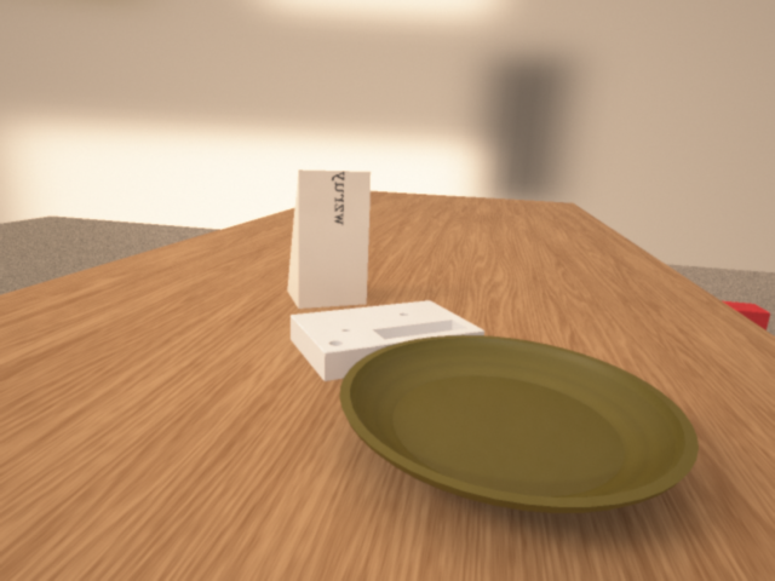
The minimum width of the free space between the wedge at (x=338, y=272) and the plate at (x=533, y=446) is 4.6 inches.
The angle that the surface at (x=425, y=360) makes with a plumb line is 55°.
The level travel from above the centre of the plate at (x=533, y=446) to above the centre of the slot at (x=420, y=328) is 3.5 inches.
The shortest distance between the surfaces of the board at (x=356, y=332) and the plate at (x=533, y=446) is 0.2 inches.
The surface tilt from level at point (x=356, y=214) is 90°.
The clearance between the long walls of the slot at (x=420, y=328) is 0.6 inches.
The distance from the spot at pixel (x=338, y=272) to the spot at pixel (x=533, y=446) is 8.1 inches.
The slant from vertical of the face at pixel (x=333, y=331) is 90°.
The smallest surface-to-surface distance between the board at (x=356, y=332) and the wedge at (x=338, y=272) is 2.0 inches.
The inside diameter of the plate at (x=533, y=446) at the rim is 5.1 inches.
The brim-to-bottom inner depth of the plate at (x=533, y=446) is 0.5 inches.
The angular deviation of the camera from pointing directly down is 74°.
